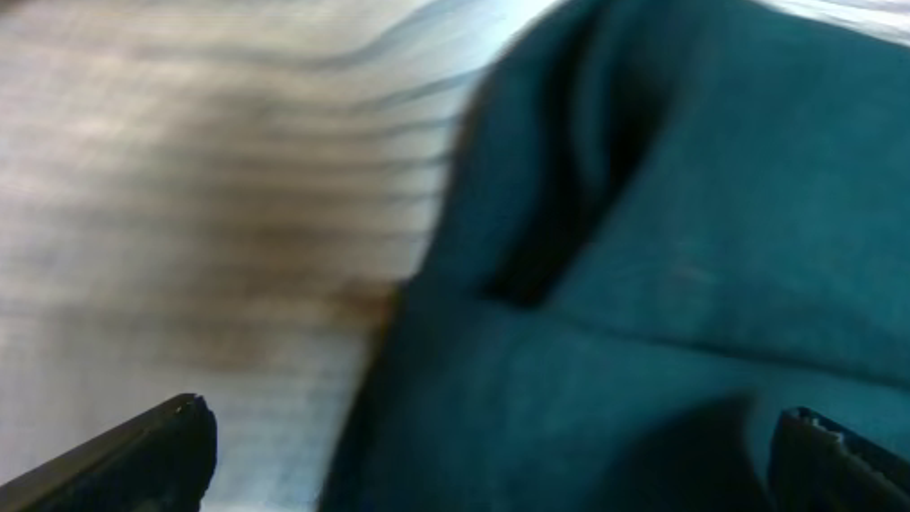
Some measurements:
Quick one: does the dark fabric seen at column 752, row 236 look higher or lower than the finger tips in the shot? Higher.
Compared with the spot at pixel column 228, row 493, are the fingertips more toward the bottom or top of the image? Top.
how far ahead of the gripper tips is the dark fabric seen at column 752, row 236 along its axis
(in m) 0.05 m.
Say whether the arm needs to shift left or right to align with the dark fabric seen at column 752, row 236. Right.
